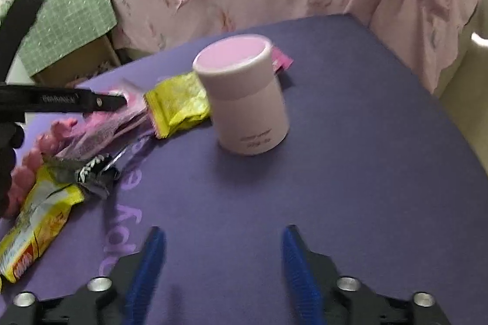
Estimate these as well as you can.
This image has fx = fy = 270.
Find the true width of the pink cup. Tell me briefly. Close to 4.6 cm.
Say how far the dark crumpled wrapper at (88,174) is from the pink caterpillar toy at (35,155). Tell me briefly. Looks like 11.9 cm.
Please identify which of the pink wrapper at (109,127) and the long yellow wrapper at (37,221) is nearest the camera. Tell me briefly. Closer: the long yellow wrapper
How far off is the dark crumpled wrapper at (88,174) from whoever took this picture? Answer in a sentence. I'd say 18.5 cm.
Checking: how far is the pink caterpillar toy from my camera right now? Answer in a sentence. I'd estimate 24.2 cm.
